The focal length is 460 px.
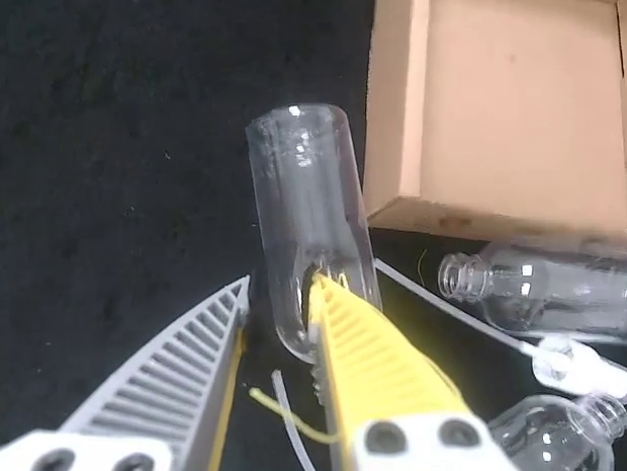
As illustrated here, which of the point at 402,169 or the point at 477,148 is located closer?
the point at 402,169

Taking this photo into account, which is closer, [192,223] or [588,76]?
[192,223]

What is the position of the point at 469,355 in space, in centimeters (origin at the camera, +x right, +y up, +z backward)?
(7.0, -5.3, -20.8)

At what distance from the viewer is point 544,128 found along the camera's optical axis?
0.24 meters

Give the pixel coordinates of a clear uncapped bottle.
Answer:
(301,192)

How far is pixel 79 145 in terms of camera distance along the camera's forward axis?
0.19 meters

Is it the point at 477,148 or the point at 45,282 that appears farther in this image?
the point at 477,148

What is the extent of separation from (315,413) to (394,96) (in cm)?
13.2

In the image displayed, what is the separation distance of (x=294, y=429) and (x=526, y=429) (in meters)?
0.10

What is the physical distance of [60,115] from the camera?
0.19 meters

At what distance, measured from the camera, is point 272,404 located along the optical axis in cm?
18.7

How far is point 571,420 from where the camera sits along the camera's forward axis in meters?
0.19

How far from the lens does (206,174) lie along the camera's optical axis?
0.20 meters

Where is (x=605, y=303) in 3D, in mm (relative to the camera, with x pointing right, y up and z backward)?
(119, -28, -190)

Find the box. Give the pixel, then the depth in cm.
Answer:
(392, 111), 18.5 cm

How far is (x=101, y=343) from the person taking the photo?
17.9 centimetres

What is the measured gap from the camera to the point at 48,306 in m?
0.18

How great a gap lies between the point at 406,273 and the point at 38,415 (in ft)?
0.51
